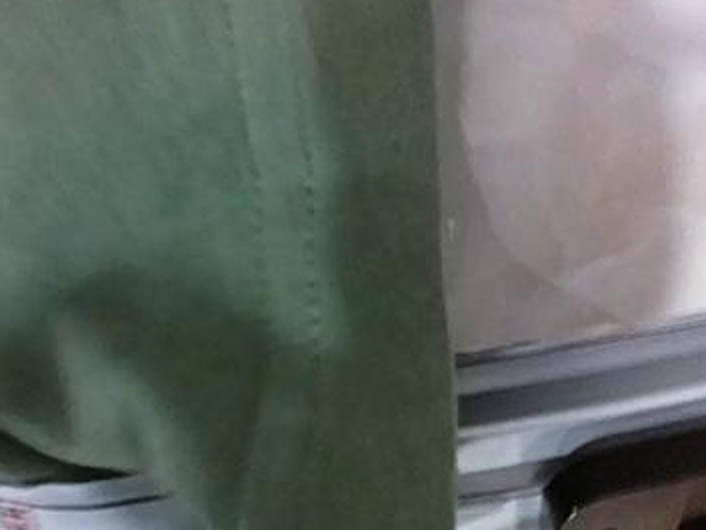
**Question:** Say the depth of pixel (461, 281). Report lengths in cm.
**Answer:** 9.7 centimeters.

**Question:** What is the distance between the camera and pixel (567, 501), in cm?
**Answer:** 11.4 centimeters.

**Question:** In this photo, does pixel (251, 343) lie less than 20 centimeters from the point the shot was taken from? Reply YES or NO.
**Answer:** YES.

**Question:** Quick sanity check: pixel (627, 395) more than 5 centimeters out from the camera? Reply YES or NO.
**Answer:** YES.

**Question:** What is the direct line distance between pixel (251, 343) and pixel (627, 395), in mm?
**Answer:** 65 millimeters.

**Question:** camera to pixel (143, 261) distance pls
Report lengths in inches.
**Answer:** 3.5 inches.

